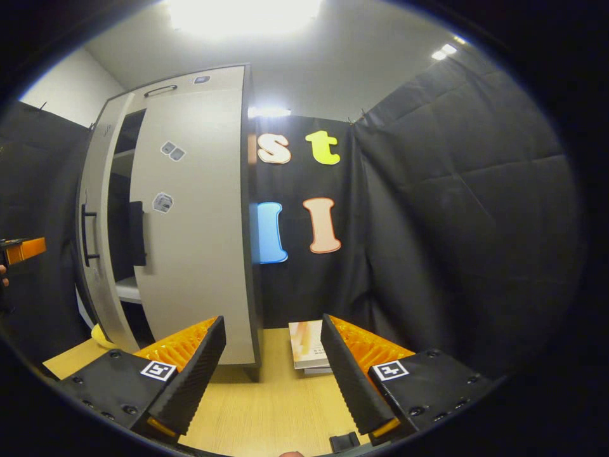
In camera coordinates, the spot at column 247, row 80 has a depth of 40.6 cm.
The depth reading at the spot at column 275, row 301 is 91.0 cm.
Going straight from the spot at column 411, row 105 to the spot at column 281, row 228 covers 95.5 cm.
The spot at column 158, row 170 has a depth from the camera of 33.3 cm.
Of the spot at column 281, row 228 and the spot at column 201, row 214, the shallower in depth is the spot at column 201, row 214.
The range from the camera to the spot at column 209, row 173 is 36.9 cm.
